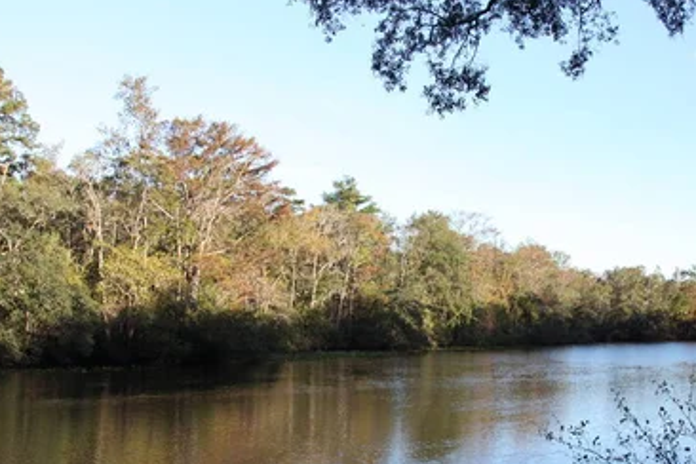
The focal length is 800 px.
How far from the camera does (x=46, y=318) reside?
27.3 m

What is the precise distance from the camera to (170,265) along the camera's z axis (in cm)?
3358

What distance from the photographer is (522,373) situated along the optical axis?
2808 centimetres

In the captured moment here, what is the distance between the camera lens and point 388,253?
163 feet

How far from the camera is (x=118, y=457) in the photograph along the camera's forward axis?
40.1 ft

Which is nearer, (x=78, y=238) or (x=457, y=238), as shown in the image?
(x=78, y=238)

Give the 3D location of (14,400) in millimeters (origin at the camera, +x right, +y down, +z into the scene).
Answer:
(-7576, 3865, 18917)

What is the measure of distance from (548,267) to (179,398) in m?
45.3

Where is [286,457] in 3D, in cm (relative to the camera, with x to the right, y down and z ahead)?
(-94, 346, 1228)

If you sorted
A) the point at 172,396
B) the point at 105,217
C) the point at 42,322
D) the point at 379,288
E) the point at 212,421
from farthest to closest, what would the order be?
the point at 379,288
the point at 105,217
the point at 42,322
the point at 172,396
the point at 212,421

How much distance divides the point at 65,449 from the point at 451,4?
31.3ft

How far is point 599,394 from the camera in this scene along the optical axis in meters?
20.1

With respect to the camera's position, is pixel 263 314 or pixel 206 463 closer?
pixel 206 463

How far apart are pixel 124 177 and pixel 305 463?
78.3 feet

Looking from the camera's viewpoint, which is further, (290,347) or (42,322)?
(290,347)

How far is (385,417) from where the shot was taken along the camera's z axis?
16695mm

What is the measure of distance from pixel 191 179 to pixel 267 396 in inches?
601

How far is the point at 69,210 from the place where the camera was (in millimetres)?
32299

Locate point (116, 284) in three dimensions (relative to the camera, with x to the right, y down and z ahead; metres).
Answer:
(-8.46, 1.97, 30.50)

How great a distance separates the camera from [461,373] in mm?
28443

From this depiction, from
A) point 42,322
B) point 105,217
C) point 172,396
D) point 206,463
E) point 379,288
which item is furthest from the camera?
point 379,288

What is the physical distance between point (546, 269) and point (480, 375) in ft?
112

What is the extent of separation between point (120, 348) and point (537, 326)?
1290 inches
